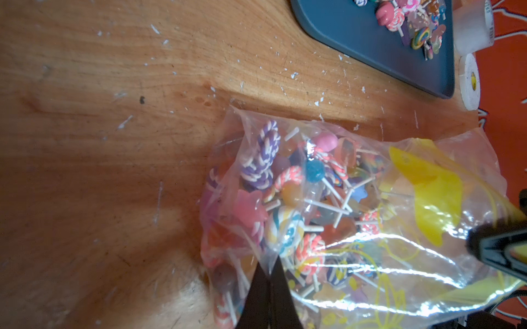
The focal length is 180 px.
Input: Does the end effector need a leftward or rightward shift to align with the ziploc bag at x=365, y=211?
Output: right
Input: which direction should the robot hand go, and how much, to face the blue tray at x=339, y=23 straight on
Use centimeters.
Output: right by 7.3 / up by 11.8
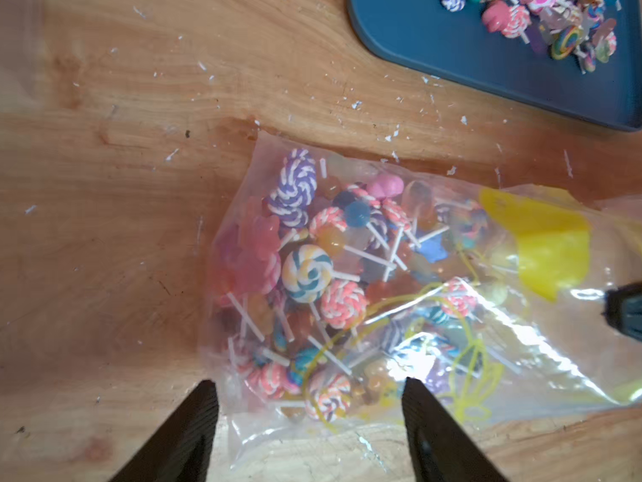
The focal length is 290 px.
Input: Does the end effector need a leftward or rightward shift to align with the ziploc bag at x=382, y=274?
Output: right
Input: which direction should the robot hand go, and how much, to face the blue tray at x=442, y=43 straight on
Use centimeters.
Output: right by 10.8 / up by 11.1
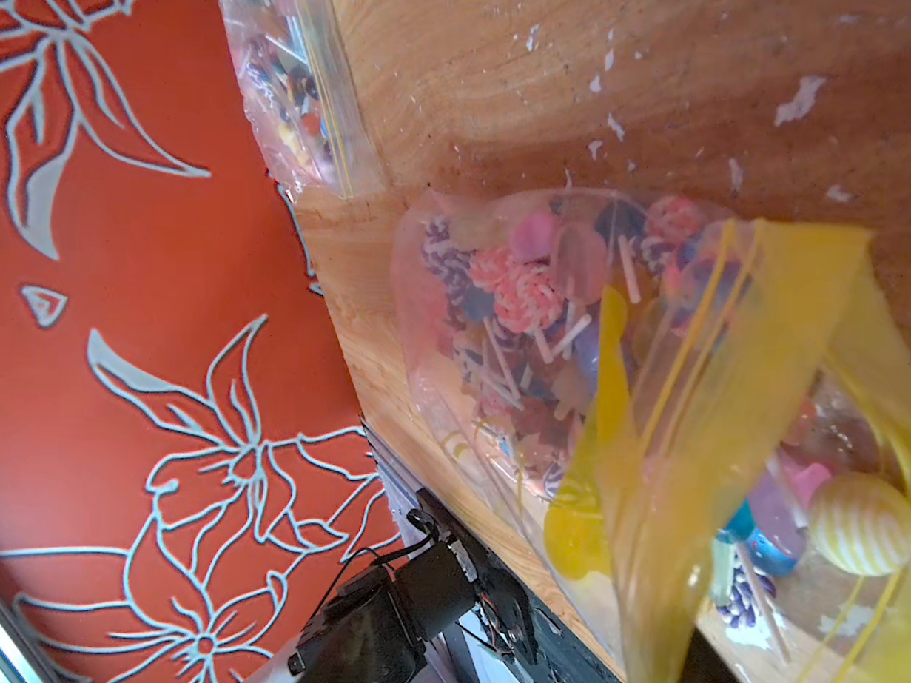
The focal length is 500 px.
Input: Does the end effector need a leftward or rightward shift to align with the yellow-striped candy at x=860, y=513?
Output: right
